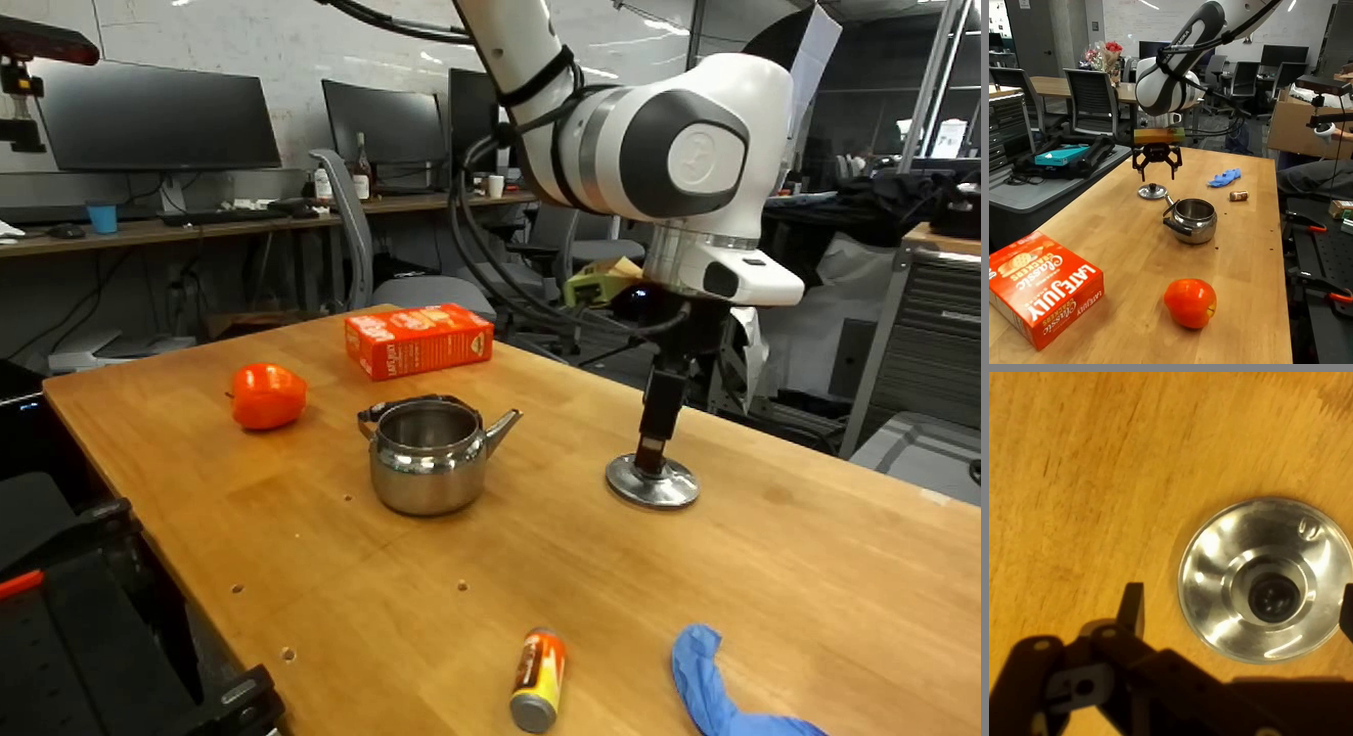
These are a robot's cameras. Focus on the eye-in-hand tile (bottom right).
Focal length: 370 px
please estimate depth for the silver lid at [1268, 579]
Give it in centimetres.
18.3 centimetres
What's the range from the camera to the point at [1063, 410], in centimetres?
18.9 centimetres
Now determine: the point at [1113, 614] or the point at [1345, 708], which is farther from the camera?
the point at [1113, 614]
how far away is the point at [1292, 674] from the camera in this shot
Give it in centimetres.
22.2 centimetres
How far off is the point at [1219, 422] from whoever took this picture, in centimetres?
18.5 centimetres
